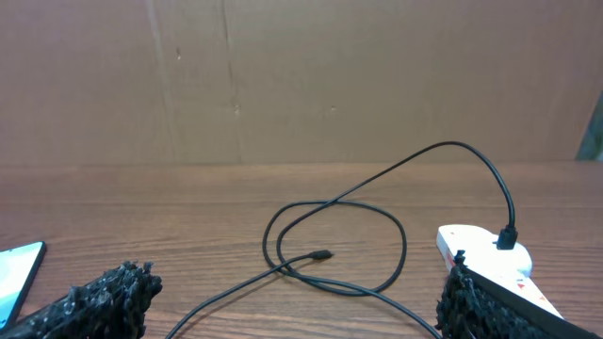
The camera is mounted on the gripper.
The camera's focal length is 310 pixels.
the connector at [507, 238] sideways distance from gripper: right: 193 millimetres
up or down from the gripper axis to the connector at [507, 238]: down
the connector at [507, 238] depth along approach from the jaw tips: 160 millimetres
